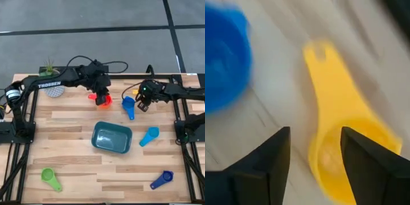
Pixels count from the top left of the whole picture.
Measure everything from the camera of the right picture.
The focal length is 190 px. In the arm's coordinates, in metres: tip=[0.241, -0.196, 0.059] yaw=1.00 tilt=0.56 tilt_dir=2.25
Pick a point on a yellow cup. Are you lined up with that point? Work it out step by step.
Yellow cup: pixel (329, 156)
Going straight down, the gripper lands at: (295, 135)
Gap right in the picture ≈ 0.029 m
Gap up in the picture ≈ -0.019 m
Picture right, in the arm's axes = (cos(yaw), sin(yaw)) = (cos(1.00), sin(1.00)) = (0.540, 0.841)
Picture up, in the arm's axes = (-sin(yaw), cos(yaw)) = (-0.841, 0.540)
Move = gap right × picture right + gap up × picture up = 0.029 × (0.540, 0.841) + (-0.019) × (-0.841, 0.540) = (0.032, 0.014) m
Target = tip + move = (0.241, -0.196) + (0.032, 0.014) = (0.273, -0.182) m
Length of the move = √(0.032² + 0.014²) = 0.035 m
Lined up (within 0.02 m)? 0.035 ≥ 0.02, so no
